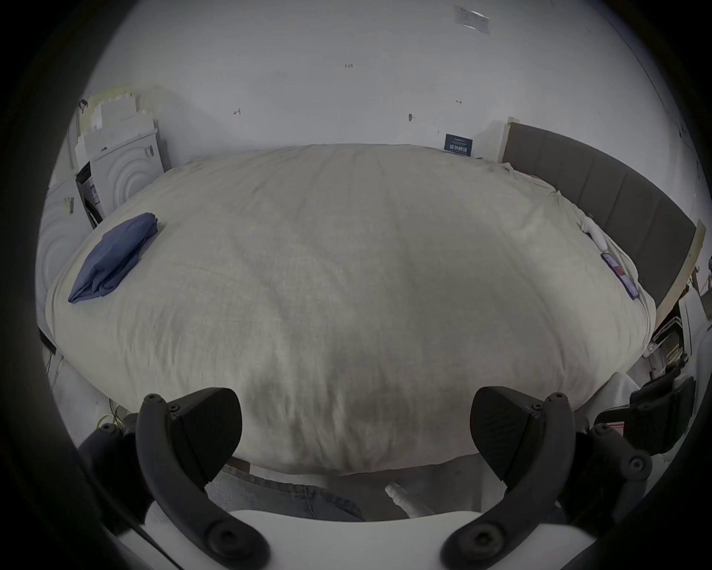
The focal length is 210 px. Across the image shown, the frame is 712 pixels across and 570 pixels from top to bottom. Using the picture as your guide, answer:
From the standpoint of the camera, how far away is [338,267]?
0.710 ft

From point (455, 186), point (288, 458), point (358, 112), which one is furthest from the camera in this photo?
point (358, 112)

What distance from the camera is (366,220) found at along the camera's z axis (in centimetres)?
28.8

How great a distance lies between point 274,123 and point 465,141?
110.0 centimetres

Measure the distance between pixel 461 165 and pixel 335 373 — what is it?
828mm

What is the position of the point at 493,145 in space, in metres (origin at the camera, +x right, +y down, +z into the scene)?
(0.839, -0.862, 0.918)

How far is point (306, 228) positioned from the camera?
0.267 m

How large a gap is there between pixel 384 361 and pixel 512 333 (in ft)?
0.430

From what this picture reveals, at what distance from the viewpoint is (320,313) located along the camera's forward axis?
0.176 m

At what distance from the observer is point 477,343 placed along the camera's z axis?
6.24 inches

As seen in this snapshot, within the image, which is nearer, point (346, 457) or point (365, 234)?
point (346, 457)

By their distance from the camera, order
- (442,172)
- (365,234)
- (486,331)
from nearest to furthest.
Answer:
1. (486,331)
2. (365,234)
3. (442,172)

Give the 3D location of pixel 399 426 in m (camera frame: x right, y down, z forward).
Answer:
(0.029, 0.093, 0.117)

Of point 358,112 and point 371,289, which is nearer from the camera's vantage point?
point 371,289

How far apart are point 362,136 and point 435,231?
39.73 inches

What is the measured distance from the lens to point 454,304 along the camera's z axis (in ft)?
0.618

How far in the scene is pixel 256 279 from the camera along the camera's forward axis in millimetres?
198

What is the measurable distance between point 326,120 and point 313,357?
1.207 meters

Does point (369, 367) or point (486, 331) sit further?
point (486, 331)

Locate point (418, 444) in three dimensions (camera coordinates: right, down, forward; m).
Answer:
(0.040, 0.104, 0.108)

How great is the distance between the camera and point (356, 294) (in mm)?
192

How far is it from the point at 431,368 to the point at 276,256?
0.192 m

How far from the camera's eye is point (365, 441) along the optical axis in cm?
11.1
